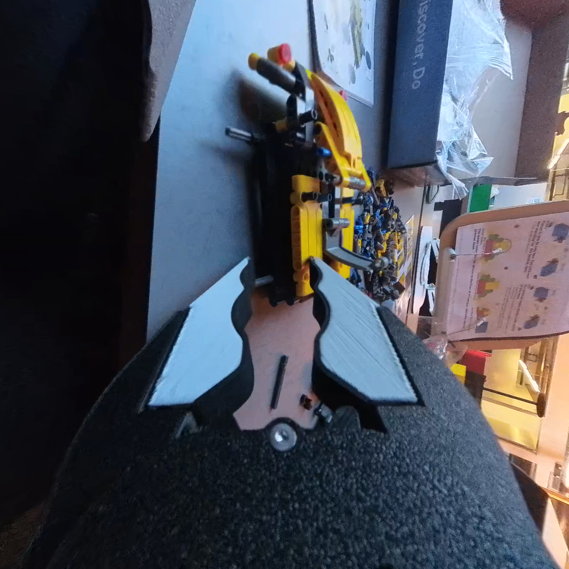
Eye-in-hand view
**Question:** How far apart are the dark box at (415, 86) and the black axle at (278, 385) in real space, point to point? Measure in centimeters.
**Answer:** About 36.0 cm.

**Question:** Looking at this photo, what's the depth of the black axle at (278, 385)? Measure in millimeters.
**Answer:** 191 mm, roughly.

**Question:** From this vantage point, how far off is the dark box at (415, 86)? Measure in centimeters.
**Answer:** That's 27.8 cm.

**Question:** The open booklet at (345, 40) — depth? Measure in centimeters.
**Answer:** Approximately 21.1 cm.

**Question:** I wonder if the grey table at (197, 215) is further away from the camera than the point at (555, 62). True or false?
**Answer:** False.

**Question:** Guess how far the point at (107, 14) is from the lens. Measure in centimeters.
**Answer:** Estimated at 8.1 cm.

